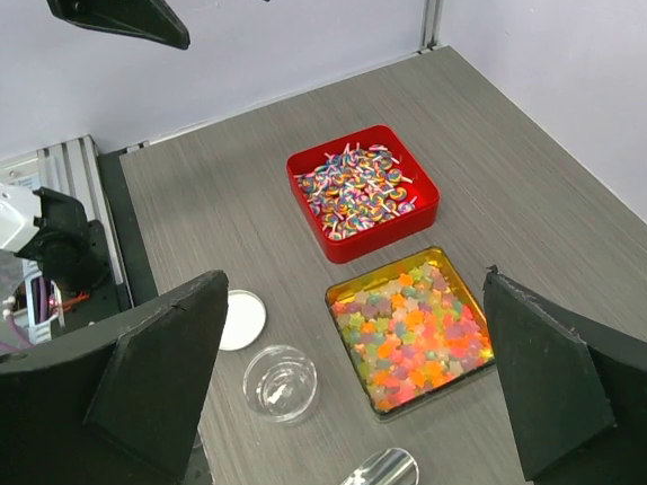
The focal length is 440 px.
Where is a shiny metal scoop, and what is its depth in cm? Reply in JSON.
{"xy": [387, 478], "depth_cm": 44.1}
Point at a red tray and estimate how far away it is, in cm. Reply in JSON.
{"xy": [384, 234], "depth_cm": 63.8}
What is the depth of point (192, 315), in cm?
11.5
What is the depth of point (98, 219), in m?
0.69
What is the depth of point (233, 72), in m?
0.85
